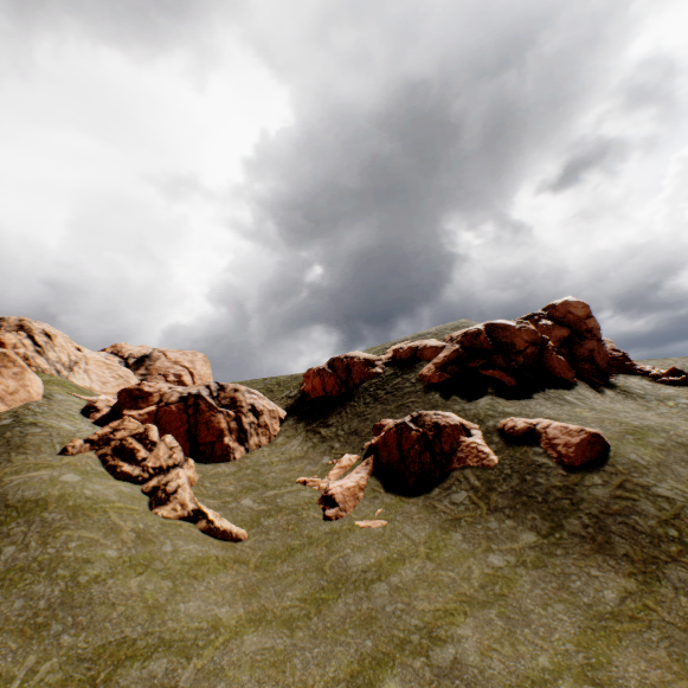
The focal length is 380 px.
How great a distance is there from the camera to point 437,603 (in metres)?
12.9

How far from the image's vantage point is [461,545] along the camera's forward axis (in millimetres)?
15789

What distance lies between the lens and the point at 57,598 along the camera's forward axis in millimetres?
11728

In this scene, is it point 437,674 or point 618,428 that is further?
point 618,428

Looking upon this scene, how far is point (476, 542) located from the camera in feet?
51.8

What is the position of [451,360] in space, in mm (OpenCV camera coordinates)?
(8211, 1345, 28853)

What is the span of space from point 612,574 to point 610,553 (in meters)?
0.88

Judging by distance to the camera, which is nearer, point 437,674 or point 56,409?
point 437,674

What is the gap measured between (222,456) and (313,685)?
1768 cm

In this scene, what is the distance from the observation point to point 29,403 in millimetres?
26191

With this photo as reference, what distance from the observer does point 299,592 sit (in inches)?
545

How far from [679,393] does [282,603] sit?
112 feet

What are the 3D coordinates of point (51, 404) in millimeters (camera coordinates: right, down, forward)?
(-21432, 4504, 27766)

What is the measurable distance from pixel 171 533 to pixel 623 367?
39.9m

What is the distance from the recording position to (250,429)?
28838mm

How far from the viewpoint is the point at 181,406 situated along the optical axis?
27.8 metres

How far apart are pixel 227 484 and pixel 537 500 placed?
54.4 feet

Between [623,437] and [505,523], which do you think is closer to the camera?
[505,523]

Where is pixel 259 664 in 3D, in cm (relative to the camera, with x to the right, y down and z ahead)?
(-242, 927, 1084)

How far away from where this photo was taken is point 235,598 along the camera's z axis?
13306 mm

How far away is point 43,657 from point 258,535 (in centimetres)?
832

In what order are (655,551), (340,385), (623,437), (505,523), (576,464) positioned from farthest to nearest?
(340,385)
(623,437)
(576,464)
(505,523)
(655,551)

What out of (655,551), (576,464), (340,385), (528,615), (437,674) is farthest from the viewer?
(340,385)
